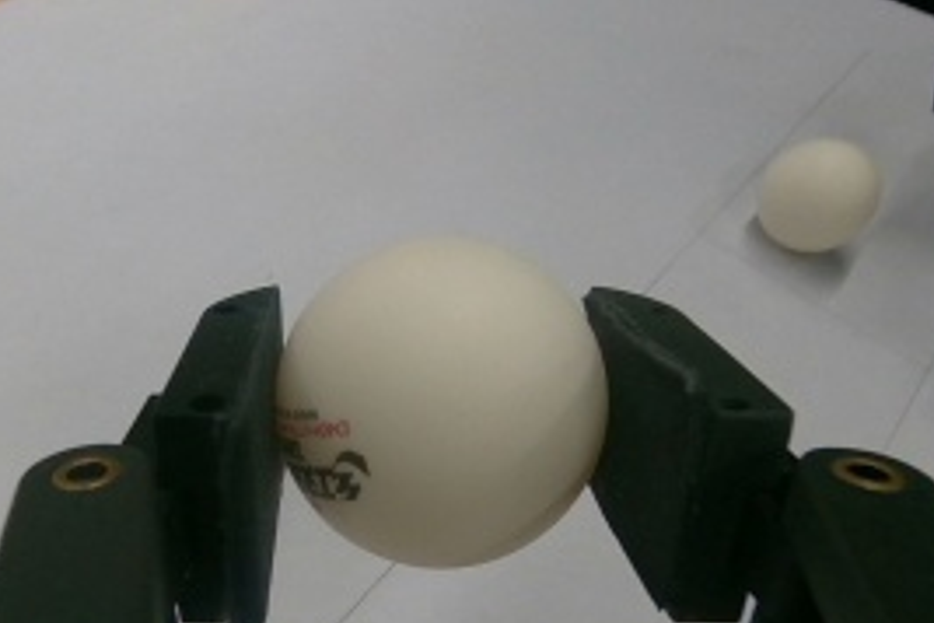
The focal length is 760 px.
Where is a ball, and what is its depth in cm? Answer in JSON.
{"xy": [439, 425], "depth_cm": 9.5}
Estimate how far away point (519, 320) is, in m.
0.10
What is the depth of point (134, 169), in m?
0.28
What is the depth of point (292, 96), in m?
0.32
